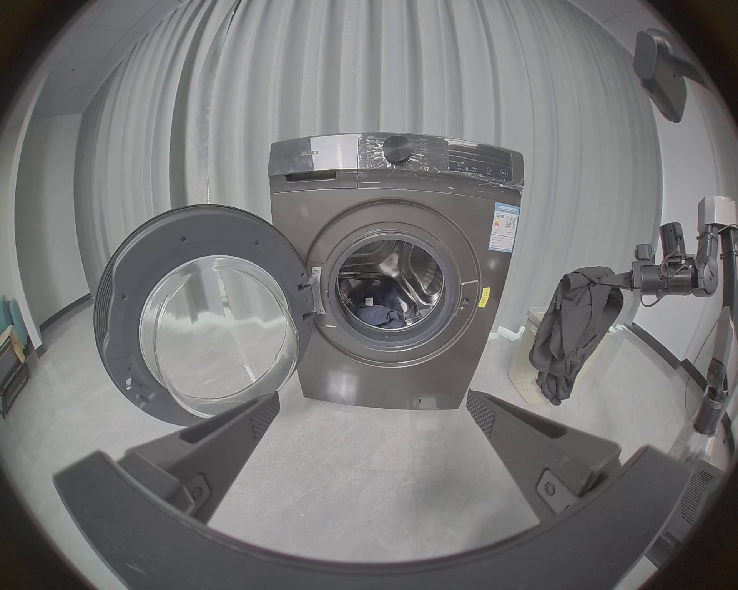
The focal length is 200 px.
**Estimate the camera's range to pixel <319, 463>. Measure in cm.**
49.1 cm.

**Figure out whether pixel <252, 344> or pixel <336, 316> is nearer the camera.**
Pixel <252, 344>.

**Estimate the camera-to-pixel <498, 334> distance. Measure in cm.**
113.1 cm.

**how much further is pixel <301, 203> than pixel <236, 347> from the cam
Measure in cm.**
6.4 cm.

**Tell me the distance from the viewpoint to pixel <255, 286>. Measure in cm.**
36.1 cm.

